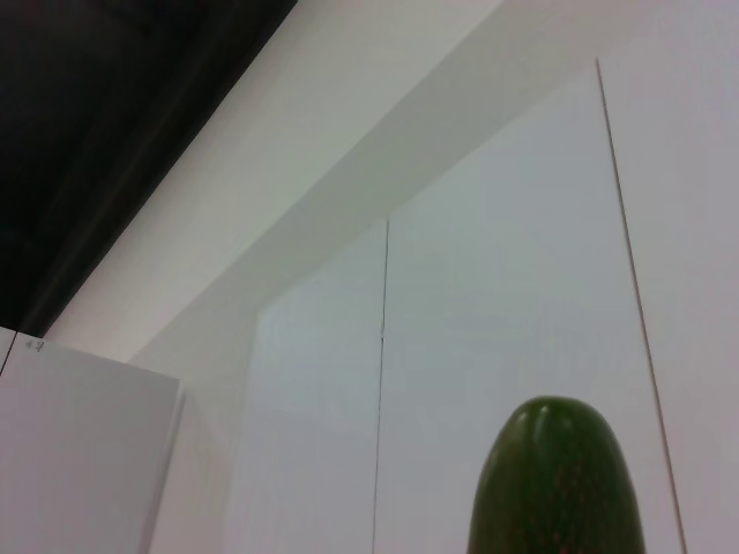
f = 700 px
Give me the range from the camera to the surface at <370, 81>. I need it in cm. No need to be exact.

137 cm

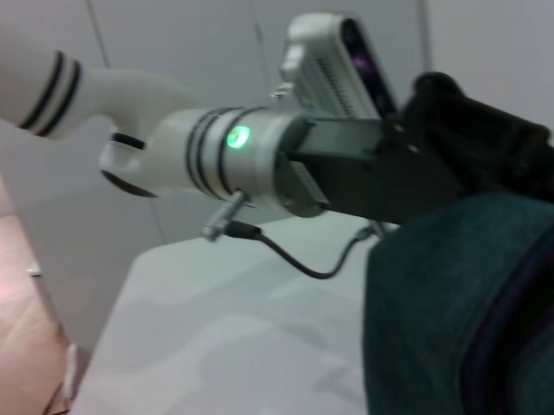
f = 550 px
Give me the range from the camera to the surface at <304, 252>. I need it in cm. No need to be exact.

56 cm

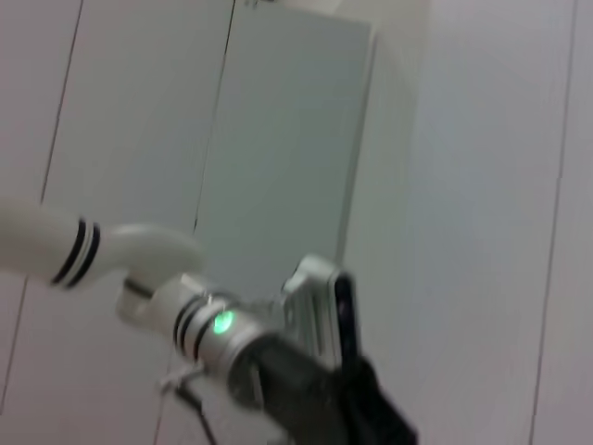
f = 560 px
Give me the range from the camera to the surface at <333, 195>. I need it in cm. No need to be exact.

137 cm

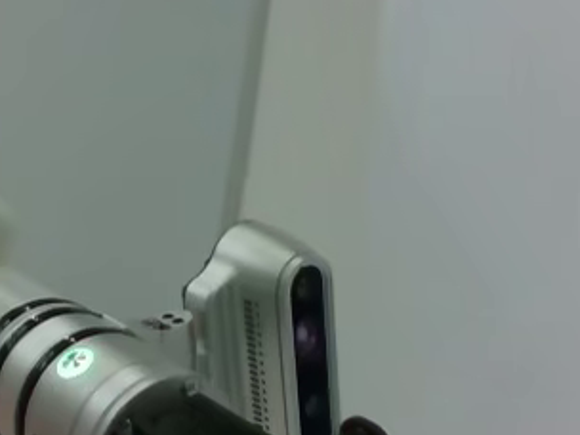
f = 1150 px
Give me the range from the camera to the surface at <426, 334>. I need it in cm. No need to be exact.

91 cm

